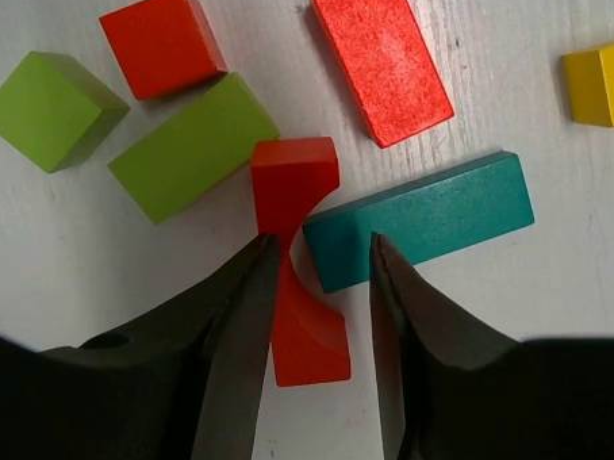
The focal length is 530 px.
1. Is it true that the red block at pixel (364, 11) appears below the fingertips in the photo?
No.
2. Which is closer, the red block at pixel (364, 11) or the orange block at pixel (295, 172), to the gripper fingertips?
It's the orange block.
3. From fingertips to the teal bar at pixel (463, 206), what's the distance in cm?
About 5.4 centimetres straight-line.
